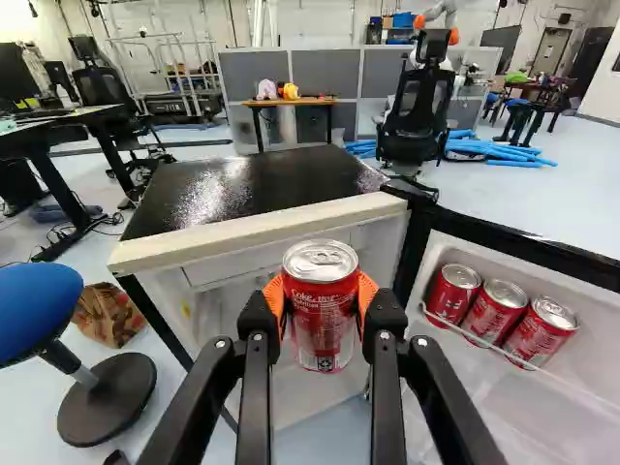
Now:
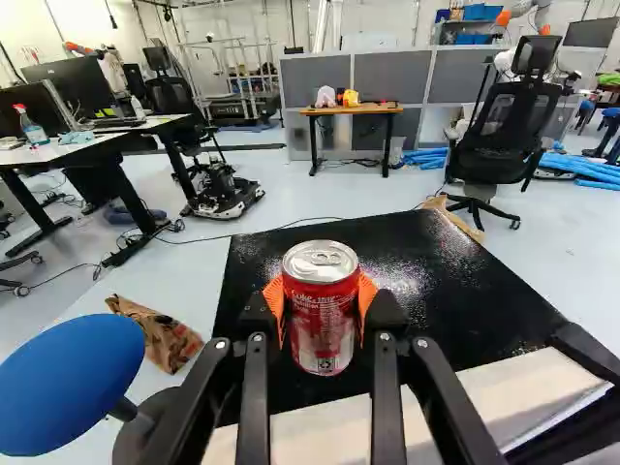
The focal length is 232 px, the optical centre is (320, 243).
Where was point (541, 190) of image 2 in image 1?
[458, 170]
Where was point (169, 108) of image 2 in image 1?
[99, 100]
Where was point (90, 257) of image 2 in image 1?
[17, 256]
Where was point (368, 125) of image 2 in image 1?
[309, 117]
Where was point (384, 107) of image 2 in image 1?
[322, 99]
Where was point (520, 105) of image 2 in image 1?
[425, 89]
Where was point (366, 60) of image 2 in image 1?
[303, 56]
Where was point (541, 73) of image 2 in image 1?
[437, 60]
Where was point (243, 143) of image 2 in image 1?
[187, 140]
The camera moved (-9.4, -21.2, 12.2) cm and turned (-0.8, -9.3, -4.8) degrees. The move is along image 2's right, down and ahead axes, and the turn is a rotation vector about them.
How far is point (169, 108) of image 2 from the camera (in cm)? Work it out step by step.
In image 1: (99, 100)
Lens distortion: too large to triangulate
Depth by eye: about 204.6 cm
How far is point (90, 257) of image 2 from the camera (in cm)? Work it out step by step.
In image 1: (17, 256)
Lens distortion: too large to triangulate
Depth by eye: about 176.8 cm
